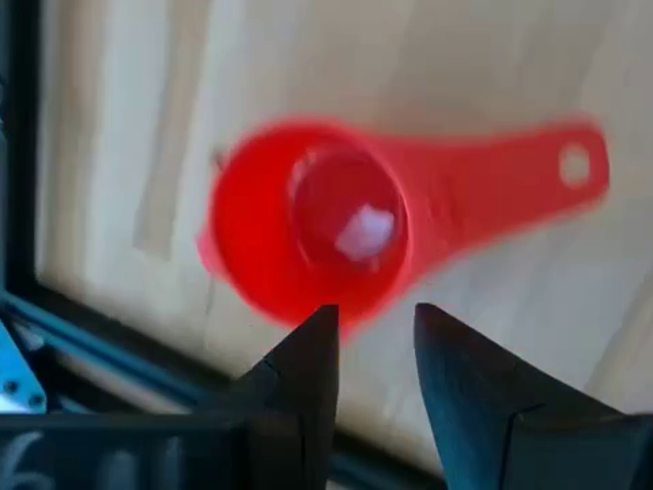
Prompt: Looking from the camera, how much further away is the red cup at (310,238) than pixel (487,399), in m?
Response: 0.143 m

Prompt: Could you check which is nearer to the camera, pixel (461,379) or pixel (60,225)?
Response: Pixel (461,379)

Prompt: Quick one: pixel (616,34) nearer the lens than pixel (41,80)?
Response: Yep

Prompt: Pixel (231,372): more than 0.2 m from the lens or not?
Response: Yep

